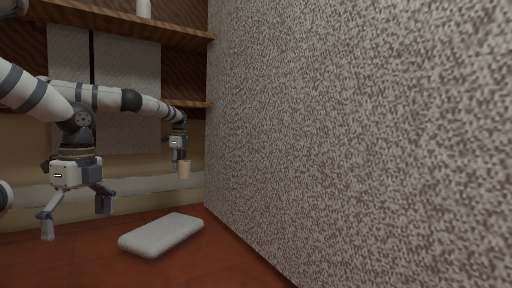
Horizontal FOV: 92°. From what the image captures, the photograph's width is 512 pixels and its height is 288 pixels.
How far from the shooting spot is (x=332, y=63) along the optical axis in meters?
0.659

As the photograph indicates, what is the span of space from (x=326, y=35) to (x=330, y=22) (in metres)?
0.033

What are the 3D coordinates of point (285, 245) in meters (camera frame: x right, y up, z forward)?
(0.100, -0.344, 0.842)

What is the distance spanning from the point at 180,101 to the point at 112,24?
1.471ft

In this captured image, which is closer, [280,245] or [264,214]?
[280,245]

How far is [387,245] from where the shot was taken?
0.545 m

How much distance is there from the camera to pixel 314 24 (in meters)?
0.709

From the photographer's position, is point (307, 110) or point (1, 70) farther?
point (307, 110)

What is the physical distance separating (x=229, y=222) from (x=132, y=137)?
2.367ft

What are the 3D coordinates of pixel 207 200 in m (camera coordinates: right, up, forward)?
(-0.279, -0.325, 1.427)

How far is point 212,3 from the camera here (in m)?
1.305

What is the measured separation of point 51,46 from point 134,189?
81.6 centimetres

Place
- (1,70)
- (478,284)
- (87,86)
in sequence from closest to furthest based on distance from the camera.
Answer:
(1,70)
(478,284)
(87,86)

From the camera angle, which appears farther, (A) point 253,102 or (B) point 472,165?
(A) point 253,102

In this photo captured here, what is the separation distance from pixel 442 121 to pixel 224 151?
0.920m

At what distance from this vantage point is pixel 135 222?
51.82 inches

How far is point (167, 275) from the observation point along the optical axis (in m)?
0.899

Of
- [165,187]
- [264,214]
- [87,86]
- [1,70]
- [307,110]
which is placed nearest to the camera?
[1,70]

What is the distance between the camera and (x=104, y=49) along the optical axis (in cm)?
126.4

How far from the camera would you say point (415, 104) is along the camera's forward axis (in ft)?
1.611

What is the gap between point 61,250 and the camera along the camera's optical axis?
1.027 meters

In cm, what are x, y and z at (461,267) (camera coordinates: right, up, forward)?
(36.0, -21.6, 43.5)

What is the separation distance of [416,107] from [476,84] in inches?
3.77
